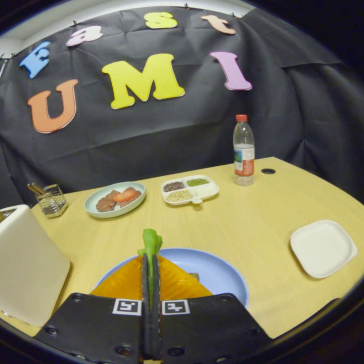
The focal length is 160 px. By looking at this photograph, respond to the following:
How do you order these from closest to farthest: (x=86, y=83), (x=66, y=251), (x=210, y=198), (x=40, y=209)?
(x=66, y=251)
(x=210, y=198)
(x=40, y=209)
(x=86, y=83)

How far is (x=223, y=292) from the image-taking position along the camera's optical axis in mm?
155

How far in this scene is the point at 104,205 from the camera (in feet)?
1.480

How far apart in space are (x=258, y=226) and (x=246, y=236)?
41 mm

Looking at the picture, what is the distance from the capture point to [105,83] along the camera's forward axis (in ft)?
1.908

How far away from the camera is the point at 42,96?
502 millimetres

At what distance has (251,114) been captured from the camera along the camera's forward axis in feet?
2.483

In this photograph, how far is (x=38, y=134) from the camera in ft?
1.879

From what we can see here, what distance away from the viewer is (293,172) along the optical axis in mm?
507

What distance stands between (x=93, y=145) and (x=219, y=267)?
2.492 ft

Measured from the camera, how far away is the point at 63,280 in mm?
163

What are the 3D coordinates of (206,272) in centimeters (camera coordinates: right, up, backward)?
(4.1, -14.5, -19.5)

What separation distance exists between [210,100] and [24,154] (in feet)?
3.469

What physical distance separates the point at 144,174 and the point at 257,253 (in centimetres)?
65.6

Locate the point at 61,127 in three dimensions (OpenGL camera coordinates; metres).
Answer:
(-0.595, 0.323, -0.607)

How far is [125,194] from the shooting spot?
1.617 ft

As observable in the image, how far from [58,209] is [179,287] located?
0.543 m

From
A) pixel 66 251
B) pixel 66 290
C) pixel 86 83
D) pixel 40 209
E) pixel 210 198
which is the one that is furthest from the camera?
pixel 86 83

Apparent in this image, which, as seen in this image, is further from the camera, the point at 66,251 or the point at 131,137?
the point at 131,137

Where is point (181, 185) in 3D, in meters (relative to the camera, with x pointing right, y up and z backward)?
(-0.002, -0.012, -0.524)

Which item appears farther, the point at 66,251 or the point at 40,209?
the point at 40,209

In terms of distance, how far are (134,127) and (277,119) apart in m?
0.806

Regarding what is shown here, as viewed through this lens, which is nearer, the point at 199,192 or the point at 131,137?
the point at 199,192
